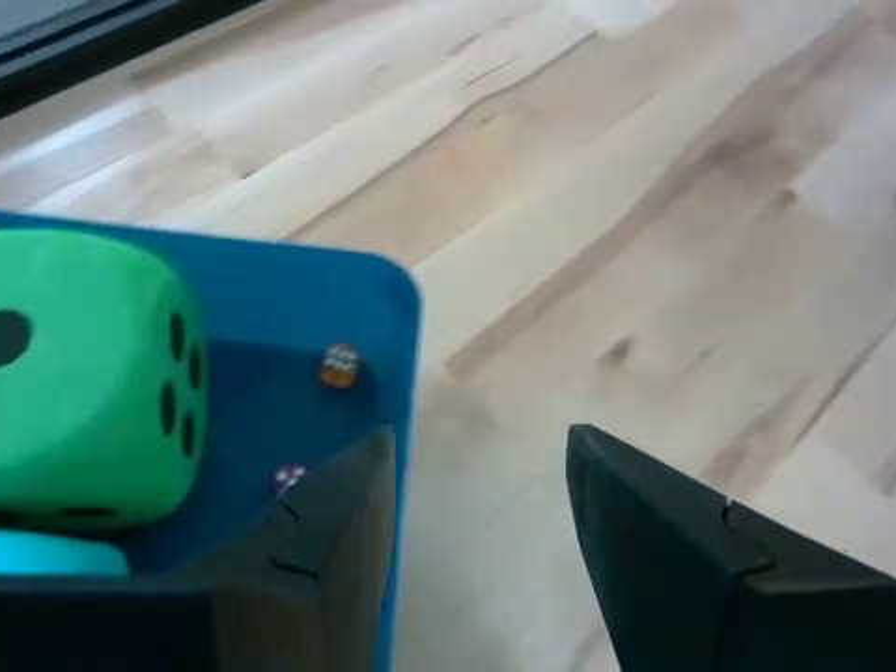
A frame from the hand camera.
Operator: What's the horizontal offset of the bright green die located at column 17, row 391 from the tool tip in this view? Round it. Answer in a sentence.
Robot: Relative to the jaws, the side-to-side position of the bright green die located at column 17, row 391 is 12 centimetres left.
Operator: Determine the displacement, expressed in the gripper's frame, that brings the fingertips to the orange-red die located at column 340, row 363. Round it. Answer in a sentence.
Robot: The fingertips will meet the orange-red die located at column 340, row 363 after a gripper-frame move of 5 centimetres left, 4 centimetres down and 13 centimetres forward.
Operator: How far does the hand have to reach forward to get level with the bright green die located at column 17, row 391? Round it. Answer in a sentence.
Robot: The remaining forward travel before the fingers are even with the bright green die located at column 17, row 391 is 5 centimetres.
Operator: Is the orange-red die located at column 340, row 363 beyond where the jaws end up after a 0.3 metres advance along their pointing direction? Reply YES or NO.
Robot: NO.
